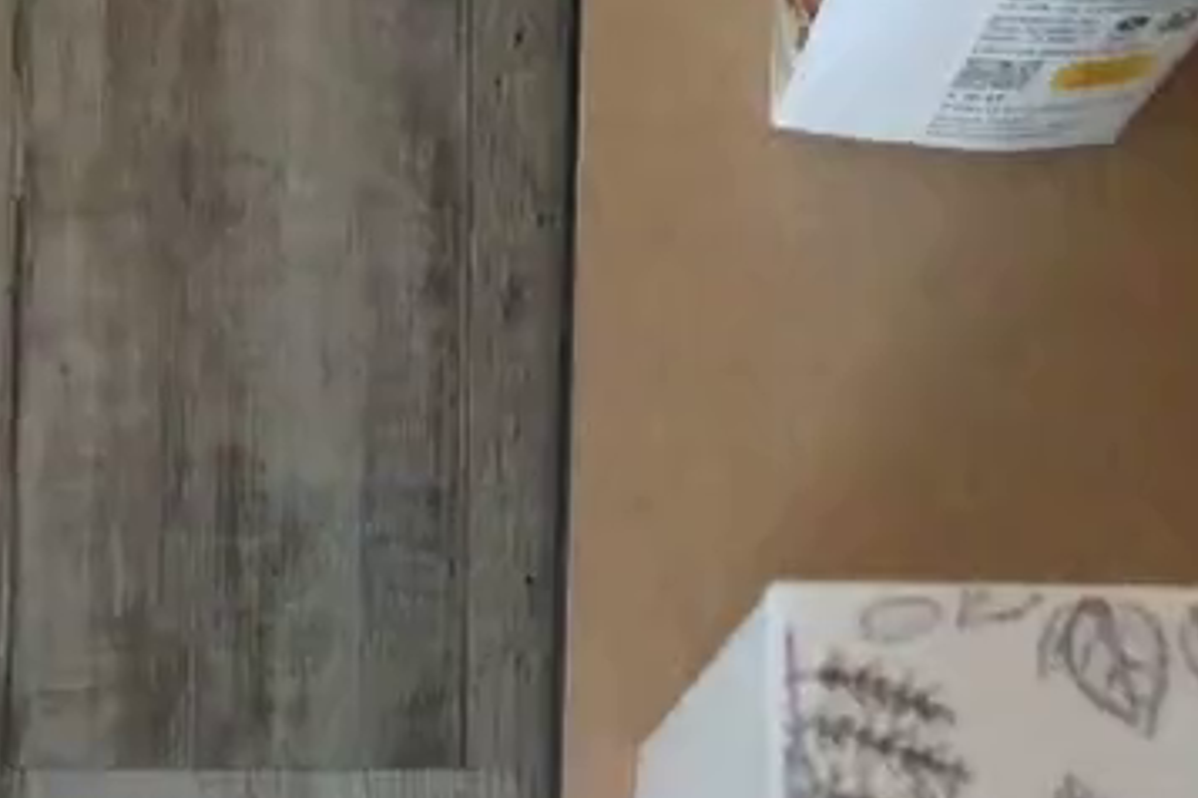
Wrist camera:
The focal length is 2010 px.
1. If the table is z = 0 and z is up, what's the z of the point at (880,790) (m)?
It's 0.184 m up.
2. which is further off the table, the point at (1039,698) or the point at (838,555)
It's the point at (1039,698).
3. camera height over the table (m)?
The camera is at 0.320 m.
